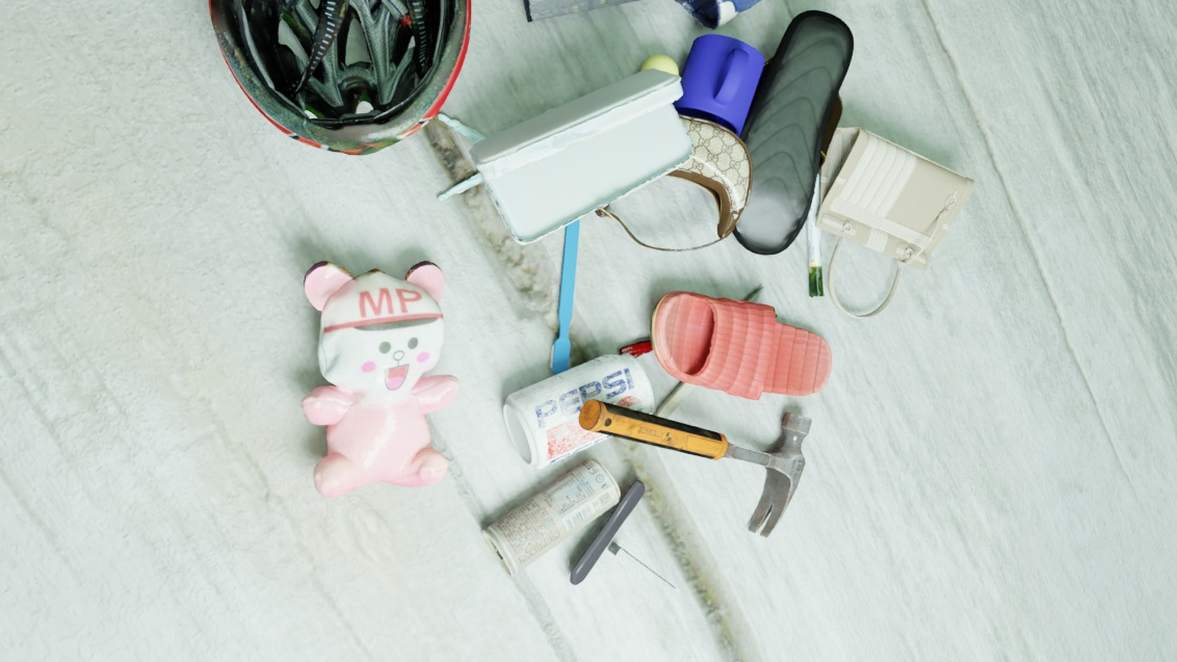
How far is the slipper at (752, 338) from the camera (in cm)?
101.8
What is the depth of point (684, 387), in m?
1.02
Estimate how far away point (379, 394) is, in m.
0.84
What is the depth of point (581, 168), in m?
0.87
